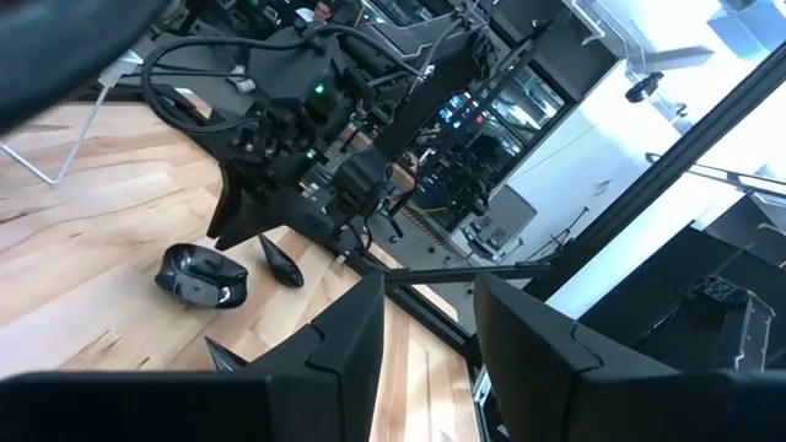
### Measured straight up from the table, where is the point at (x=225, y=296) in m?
0.027 meters

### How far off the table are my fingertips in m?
0.262 meters

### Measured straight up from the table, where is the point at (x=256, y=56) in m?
0.235 meters

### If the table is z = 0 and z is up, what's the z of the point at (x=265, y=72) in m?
0.231 meters

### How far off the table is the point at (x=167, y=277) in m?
0.019 meters

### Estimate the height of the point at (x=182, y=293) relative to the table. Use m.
0.017 meters

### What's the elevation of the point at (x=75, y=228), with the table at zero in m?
0.000 meters

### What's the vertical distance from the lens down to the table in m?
0.299 meters

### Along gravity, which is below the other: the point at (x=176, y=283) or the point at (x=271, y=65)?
the point at (x=176, y=283)

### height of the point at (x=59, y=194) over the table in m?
0.000 meters

